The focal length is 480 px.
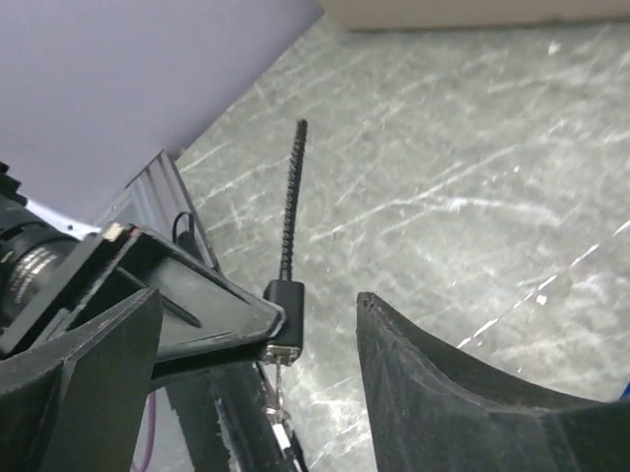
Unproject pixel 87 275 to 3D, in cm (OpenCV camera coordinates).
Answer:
(-10.8, 1.9, 21.8)

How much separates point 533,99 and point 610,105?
0.07 m

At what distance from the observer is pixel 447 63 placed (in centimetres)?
55.6

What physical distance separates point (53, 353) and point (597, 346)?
1.292ft

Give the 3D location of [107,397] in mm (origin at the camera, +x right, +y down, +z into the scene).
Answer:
(-45, 35, 99)

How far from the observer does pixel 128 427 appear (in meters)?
0.11

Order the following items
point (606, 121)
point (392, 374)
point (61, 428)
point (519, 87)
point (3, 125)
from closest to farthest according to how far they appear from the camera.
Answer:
point (61, 428), point (392, 374), point (606, 121), point (519, 87), point (3, 125)

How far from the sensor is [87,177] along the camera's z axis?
2.453 ft

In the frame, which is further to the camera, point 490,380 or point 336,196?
point 336,196

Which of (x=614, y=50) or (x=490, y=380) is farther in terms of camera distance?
(x=614, y=50)

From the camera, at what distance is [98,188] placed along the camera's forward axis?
77.2 centimetres

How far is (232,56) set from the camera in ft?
2.38

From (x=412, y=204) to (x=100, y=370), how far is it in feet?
1.44

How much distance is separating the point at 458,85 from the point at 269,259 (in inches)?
11.36

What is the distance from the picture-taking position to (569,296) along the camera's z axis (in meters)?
0.40

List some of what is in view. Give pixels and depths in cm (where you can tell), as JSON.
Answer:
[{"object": "key", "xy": [285, 314], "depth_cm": 21.0}, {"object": "cable", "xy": [292, 180]}]

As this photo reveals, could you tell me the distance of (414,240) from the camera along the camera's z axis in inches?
19.19

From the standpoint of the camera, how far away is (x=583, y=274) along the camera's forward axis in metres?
0.40
